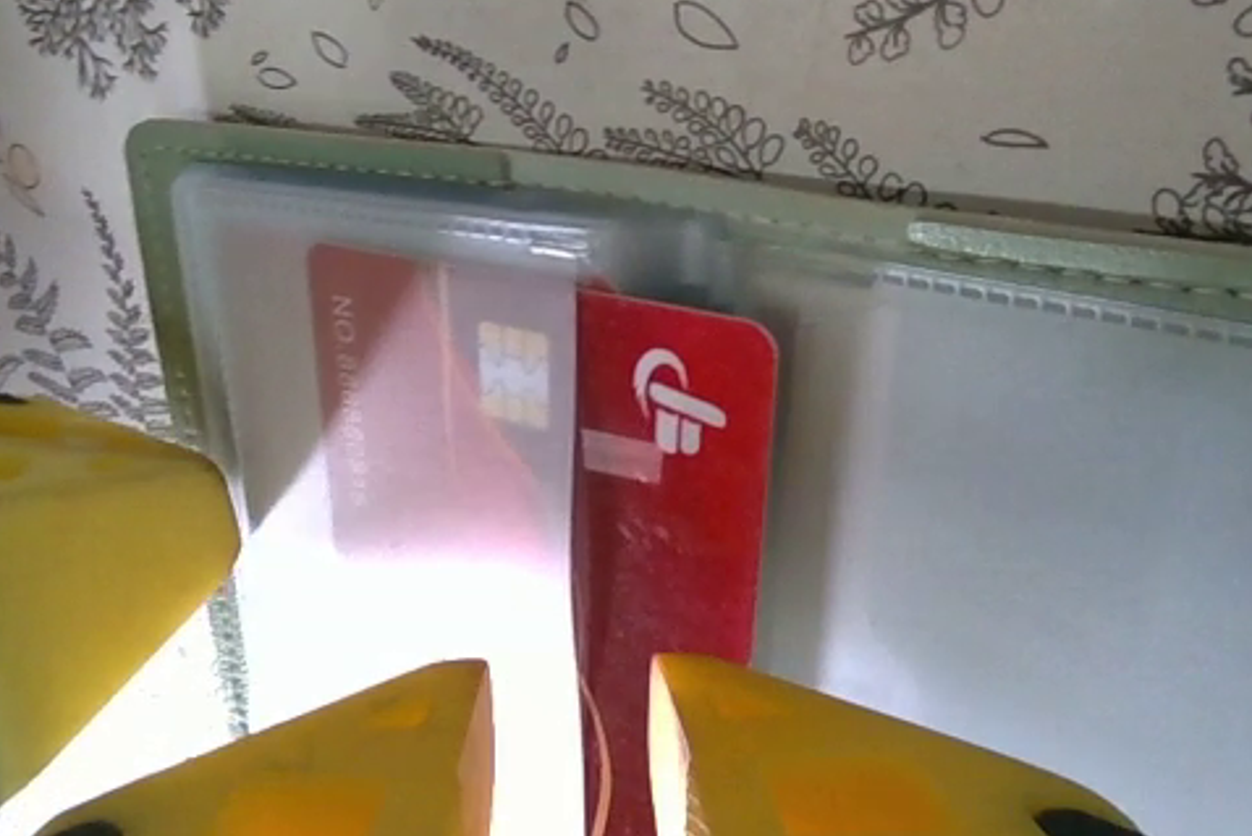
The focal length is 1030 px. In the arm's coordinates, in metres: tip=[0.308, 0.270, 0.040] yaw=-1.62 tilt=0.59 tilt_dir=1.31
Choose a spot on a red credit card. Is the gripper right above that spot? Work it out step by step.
Red credit card: pixel (682, 475)
Spot straight below the gripper: (655, 617)
Offset right in the picture ≈ 0.003 m
Offset up in the picture ≈ 0.016 m
Picture right, in the arm's axes = (cos(yaw), sin(yaw)) = (cos(-1.62), sin(-1.62)) = (-0.049, -0.999)
Picture up, in the arm's axes = (-sin(yaw), cos(yaw)) = (0.999, -0.049)
Move = offset right × picture right + offset up × picture up = 0.003 × (-0.049, -0.999) + 0.016 × (0.999, -0.049) = (0.016, -0.004) m
New position = tip + move = (0.308, 0.270) + (0.016, -0.004) = (0.324, 0.266) m
Distance to move = √(0.016² + (-0.004)²) = 0.016 m
Lined up (within 0.02 m)? 0.016 < 0.02, so yes
